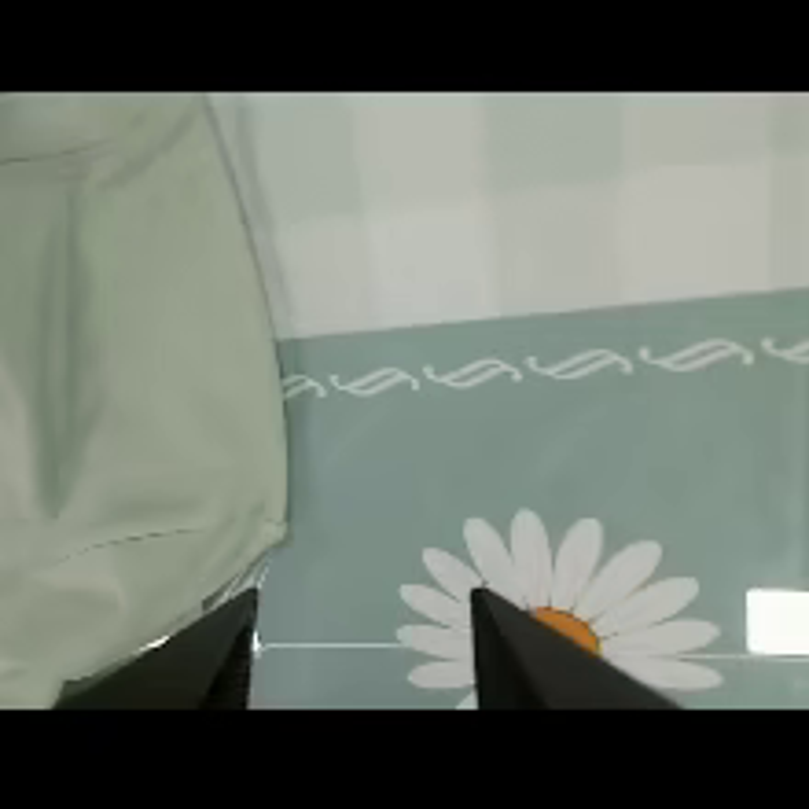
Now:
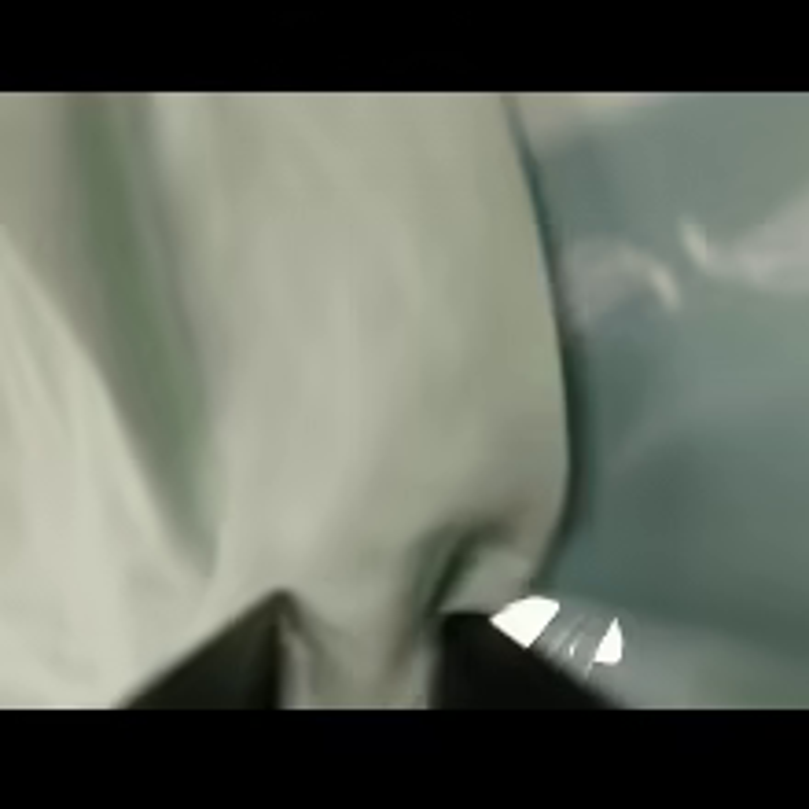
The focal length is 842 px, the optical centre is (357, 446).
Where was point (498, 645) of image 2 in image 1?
on the gripper
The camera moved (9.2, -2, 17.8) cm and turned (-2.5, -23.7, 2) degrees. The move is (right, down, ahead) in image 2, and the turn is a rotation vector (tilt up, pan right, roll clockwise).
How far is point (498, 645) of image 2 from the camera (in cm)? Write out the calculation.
In image 1: it moves with the camera, so can't triangulate
Depth ≈ 15.6 cm
